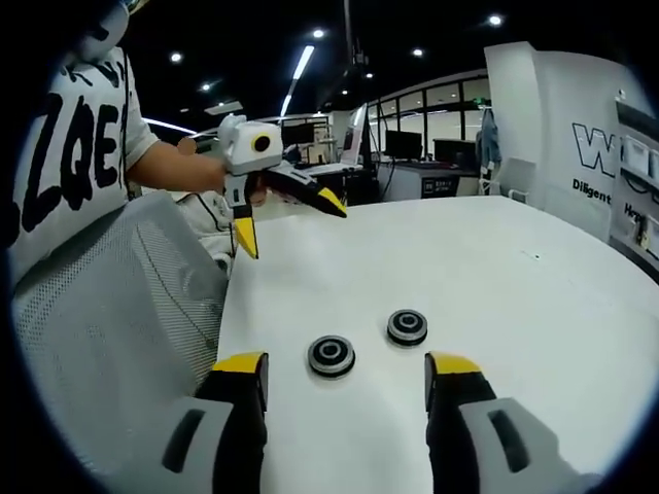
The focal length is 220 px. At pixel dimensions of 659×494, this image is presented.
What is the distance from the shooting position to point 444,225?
0.50 m

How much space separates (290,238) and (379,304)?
282mm

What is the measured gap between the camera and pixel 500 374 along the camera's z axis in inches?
5.74

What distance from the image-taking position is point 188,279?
0.816 ft

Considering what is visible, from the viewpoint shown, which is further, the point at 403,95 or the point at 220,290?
the point at 403,95

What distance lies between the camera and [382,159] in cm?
248.5

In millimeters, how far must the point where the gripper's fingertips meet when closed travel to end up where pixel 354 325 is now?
112

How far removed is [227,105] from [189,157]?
15.472 ft

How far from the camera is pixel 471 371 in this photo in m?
0.07

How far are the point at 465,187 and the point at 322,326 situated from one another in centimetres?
240.8

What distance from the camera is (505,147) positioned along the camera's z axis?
1.67m

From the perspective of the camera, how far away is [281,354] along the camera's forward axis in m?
0.20

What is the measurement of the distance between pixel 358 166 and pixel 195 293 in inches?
26.09

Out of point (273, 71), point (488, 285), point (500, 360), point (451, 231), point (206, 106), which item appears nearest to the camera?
point (500, 360)

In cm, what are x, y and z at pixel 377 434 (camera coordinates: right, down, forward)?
(2.9, 13.8, 12.2)

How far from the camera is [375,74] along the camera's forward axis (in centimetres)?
310.3

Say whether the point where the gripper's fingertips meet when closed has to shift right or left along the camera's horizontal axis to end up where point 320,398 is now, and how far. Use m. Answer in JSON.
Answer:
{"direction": "left", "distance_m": 0.020}

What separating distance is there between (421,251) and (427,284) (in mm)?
107

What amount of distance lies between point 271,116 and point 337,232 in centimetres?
524.5

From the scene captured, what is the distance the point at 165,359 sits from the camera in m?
0.15

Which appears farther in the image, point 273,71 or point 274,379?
point 273,71

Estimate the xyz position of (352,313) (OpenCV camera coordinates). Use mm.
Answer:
(16, 71, 255)

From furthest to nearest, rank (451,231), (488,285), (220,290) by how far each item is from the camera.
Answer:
(451,231)
(220,290)
(488,285)

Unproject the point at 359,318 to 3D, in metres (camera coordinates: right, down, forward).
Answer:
(0.024, 0.075, 0.246)

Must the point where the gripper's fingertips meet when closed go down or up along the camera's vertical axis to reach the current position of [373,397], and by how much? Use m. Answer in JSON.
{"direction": "down", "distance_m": 0.060}

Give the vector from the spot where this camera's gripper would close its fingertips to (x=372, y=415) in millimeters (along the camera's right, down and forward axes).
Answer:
(22, 67, 14)
